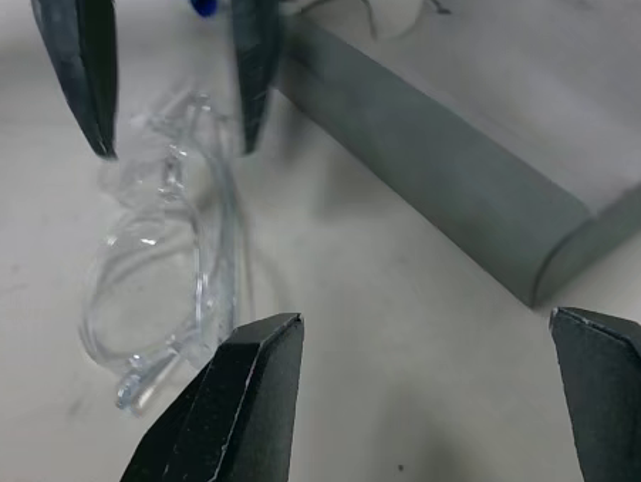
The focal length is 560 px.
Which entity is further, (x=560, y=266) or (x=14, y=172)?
(x=14, y=172)

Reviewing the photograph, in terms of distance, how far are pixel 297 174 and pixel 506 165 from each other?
77 mm

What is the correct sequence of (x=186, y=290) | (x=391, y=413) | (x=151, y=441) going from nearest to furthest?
1. (x=151, y=441)
2. (x=391, y=413)
3. (x=186, y=290)

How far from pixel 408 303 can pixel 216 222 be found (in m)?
0.07

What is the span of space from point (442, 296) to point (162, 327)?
0.08m

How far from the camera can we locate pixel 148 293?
0.561 ft

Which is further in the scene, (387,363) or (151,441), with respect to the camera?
(387,363)

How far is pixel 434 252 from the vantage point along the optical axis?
0.17m

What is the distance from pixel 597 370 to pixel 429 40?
0.19m

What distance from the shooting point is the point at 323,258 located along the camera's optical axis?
0.17 meters

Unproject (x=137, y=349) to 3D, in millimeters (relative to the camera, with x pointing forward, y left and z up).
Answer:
(159, 51, -30)

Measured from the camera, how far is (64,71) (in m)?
0.16

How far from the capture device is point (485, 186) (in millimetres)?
151

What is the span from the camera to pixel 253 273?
17.2 cm

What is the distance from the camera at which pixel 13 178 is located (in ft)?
0.69

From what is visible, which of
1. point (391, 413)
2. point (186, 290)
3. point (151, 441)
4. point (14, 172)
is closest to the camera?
point (151, 441)

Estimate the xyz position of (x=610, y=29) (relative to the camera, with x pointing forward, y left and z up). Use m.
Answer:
(0.177, -0.093, 0.068)

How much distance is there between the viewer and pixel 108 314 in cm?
16.7

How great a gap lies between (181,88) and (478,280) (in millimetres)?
144

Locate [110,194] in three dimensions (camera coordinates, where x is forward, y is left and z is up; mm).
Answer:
(199, 72, 16)

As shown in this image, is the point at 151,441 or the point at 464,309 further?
the point at 464,309

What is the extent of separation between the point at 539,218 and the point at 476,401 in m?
0.05

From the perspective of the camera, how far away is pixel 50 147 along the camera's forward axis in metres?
0.22
